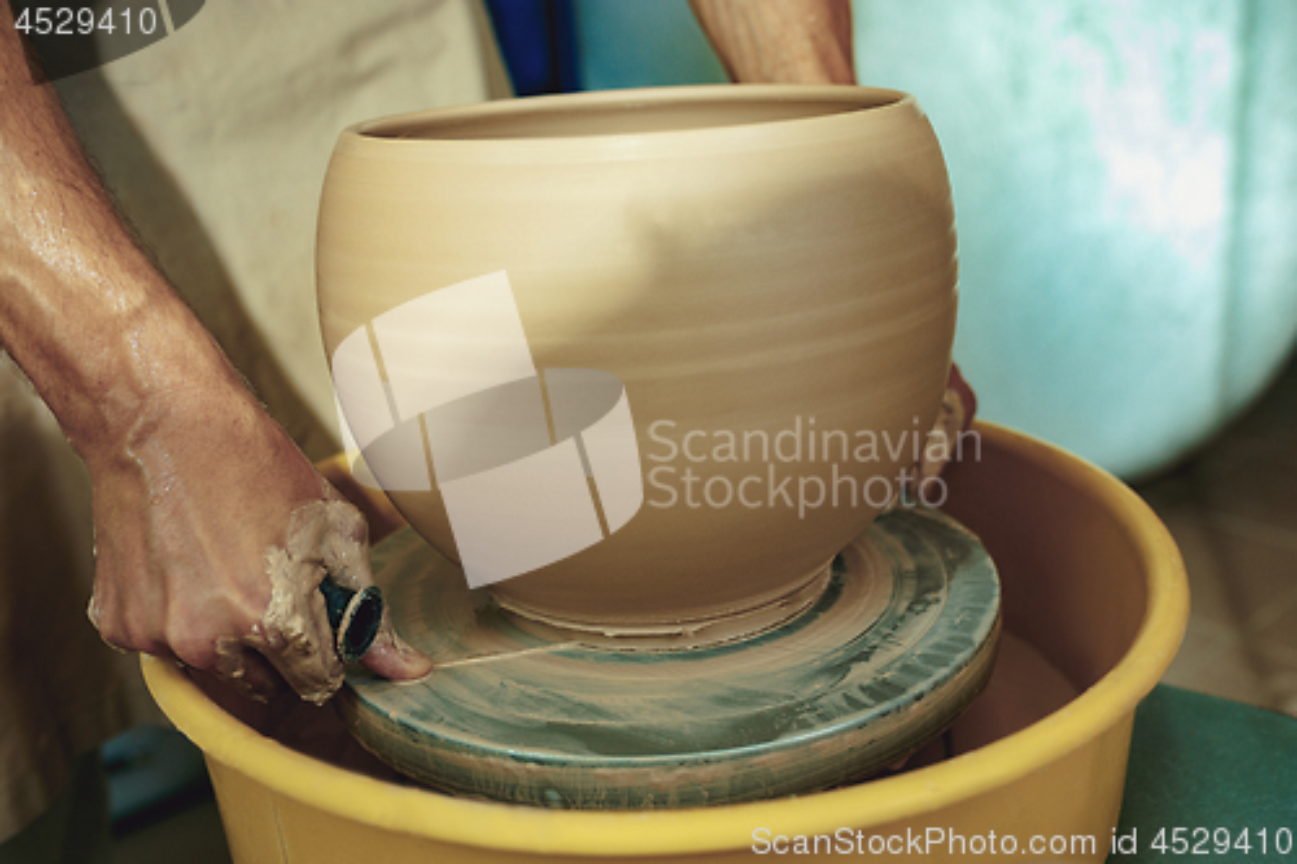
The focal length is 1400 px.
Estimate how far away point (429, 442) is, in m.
0.636
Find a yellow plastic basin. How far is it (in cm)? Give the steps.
Pixel: (987, 790)
Endpoints: (239, 852), (1181, 634)
Apparent span = sqrt((1181 - 239)^2 + (852 - 634)^2) = 967 px
True span: about 42.3 cm
Depth = focal length * true span / apparent span = 1400 * 42.3 / 967 = 61.2 cm
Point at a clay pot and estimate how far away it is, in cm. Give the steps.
Pixel: (657, 304)
Endpoints: (320, 273), (948, 367)
Apparent span = sqrt((948 - 320)^2 + (367 - 273)^2) = 635 px
True span: about 27.7 cm
Depth = focal length * true span / apparent span = 1400 * 27.7 / 635 = 61.1 cm
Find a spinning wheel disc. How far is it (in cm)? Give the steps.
Pixel: (683, 699)
Endpoints: (346, 720), (994, 642)
Apparent span = sqrt((994 - 346)^2 + (720 - 642)^2) = 653 px
True span: about 30.9 cm
Depth = focal length * true span / apparent span = 1400 * 30.9 / 653 = 66.2 cm
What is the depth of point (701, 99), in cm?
79.3
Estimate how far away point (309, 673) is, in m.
0.636
